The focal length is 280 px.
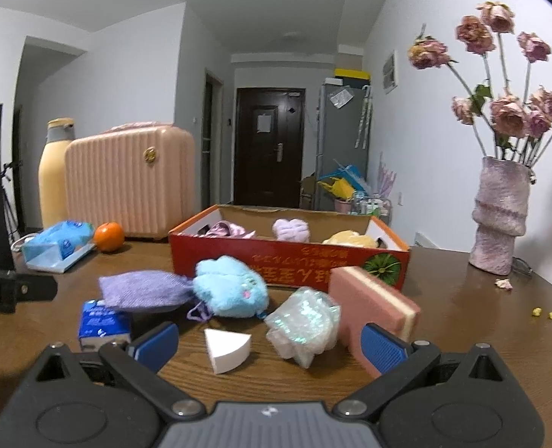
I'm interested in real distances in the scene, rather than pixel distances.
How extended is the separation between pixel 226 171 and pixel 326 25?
2.84 meters

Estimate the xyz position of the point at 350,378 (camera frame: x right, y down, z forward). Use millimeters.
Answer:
(66, 132, 212)

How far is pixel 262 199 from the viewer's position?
16.429ft

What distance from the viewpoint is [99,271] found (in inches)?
15.74

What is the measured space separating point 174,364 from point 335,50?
4.67 metres

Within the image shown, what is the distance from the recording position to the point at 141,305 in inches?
9.22

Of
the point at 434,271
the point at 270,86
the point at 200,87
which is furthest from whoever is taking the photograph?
the point at 270,86

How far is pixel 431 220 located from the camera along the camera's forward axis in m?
1.30

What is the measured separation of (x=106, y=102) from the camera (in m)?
2.58

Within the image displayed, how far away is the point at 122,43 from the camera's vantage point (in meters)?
2.41

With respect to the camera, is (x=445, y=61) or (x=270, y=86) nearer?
(x=445, y=61)

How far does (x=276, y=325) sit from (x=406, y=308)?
106 millimetres

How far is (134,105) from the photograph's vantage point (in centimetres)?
258.1

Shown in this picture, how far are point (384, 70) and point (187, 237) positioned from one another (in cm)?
250.6

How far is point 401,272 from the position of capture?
1.154ft

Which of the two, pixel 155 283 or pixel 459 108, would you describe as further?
pixel 459 108

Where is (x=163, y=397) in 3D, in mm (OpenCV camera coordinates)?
(-27, 40, 53)

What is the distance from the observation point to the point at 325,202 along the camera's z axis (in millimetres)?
3083

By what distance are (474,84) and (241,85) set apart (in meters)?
4.37

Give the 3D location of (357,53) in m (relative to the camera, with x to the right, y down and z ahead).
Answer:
(1.089, -2.337, 3.194)

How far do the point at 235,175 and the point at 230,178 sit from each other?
6.07 inches

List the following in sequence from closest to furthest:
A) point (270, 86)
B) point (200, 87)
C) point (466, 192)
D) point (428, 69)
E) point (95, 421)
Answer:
point (95, 421), point (466, 192), point (428, 69), point (200, 87), point (270, 86)
